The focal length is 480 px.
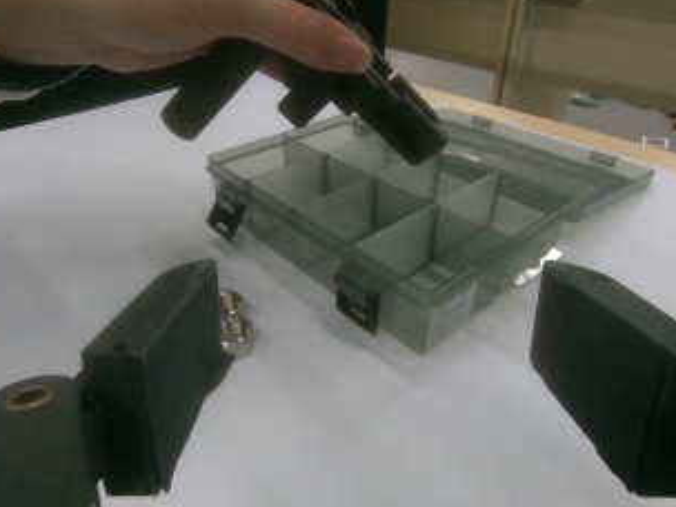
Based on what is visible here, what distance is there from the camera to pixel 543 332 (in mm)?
98

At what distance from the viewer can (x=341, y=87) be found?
22.3 cm

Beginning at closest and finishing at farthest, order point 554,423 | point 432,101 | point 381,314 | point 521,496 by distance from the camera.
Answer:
1. point 521,496
2. point 554,423
3. point 381,314
4. point 432,101

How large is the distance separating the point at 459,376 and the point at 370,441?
0.179ft

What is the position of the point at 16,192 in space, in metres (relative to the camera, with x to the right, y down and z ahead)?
(-0.249, -0.048, 0.371)

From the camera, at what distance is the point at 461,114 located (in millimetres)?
475

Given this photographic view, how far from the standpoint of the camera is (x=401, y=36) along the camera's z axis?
1.98m

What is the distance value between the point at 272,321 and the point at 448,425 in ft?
0.34

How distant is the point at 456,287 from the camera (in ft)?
0.71

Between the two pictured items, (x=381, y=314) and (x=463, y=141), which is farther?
(x=463, y=141)

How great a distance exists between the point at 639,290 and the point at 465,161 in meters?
0.13

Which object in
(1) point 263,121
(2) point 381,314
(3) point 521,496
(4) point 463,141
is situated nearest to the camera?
(3) point 521,496

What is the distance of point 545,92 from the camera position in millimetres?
1901

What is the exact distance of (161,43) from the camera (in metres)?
0.20

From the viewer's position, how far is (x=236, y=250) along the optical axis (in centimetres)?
30.7

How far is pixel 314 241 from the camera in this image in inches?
9.95

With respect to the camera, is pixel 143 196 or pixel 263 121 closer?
pixel 143 196

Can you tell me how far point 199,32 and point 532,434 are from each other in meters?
0.21

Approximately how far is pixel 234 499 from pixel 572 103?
2.54 meters

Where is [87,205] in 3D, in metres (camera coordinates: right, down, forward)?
(-0.185, -0.035, 0.355)

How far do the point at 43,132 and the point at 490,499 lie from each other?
19.47 inches

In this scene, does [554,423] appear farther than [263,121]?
No

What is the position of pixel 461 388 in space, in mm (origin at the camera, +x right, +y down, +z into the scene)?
(56, 61, 217)
